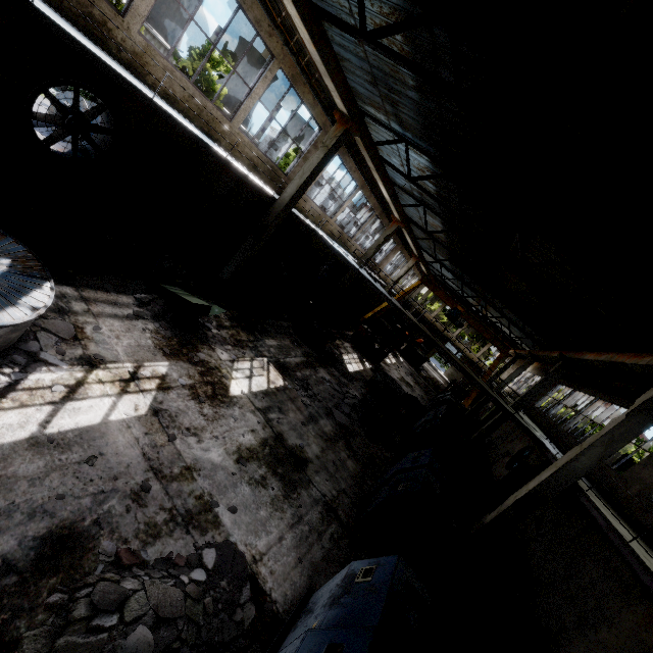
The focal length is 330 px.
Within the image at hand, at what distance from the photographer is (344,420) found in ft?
37.9

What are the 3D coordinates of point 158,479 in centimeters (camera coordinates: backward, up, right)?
(-514, -240, -264)

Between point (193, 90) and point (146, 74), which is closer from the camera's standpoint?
point (146, 74)

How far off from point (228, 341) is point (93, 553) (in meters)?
6.63

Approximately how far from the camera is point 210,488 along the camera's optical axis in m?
5.68

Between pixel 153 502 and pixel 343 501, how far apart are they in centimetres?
466

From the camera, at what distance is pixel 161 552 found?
14.4 ft

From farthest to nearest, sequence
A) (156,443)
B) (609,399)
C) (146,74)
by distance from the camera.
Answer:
1. (609,399)
2. (146,74)
3. (156,443)

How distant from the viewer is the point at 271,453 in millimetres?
7504

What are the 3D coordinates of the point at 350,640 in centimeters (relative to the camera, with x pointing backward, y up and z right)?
(-346, -333, 25)

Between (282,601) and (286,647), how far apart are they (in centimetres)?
120

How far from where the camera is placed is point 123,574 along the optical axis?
12.6 ft

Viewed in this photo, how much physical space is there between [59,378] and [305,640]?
5.15 meters

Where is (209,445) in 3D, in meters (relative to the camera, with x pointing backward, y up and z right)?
(-6.40, -2.33, -2.29)

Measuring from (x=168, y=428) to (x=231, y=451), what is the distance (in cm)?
134

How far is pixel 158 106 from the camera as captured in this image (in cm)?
780

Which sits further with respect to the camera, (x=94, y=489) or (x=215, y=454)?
(x=215, y=454)

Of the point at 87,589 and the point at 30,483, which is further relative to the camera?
the point at 30,483

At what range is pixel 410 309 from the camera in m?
44.8

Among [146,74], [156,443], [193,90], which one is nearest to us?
[156,443]

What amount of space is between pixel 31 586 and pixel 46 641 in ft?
1.75

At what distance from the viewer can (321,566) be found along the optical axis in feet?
19.8

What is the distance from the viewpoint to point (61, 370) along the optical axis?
5.40m
